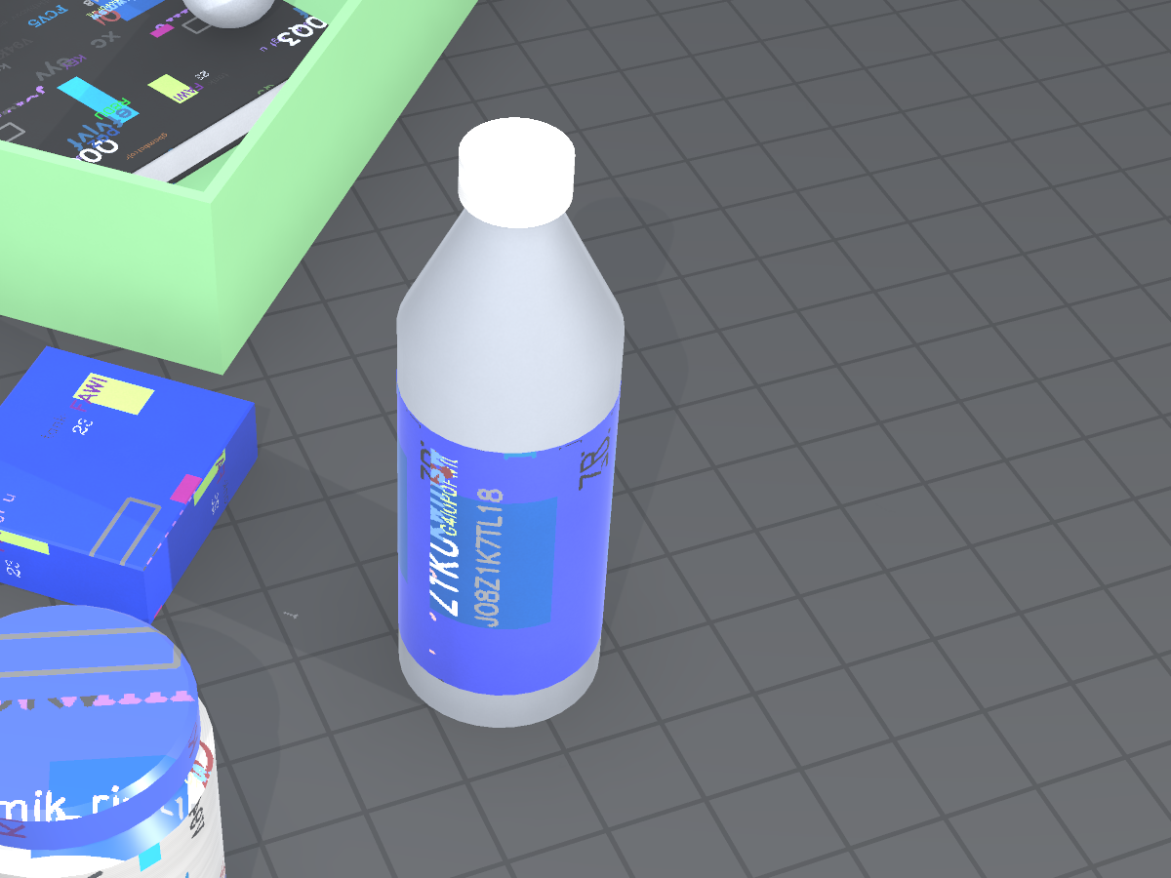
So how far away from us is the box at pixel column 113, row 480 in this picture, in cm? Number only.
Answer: 78.3
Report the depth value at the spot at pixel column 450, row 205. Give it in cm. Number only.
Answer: 93.4
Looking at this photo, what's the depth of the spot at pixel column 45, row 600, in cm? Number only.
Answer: 78.0
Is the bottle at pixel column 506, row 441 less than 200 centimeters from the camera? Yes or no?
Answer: yes
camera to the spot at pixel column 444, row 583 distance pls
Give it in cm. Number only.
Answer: 71.4
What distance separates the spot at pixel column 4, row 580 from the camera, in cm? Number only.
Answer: 78.2
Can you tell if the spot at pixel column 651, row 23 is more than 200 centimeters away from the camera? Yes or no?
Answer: no
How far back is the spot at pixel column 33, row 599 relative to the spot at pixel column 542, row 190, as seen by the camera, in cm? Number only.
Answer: 14.7
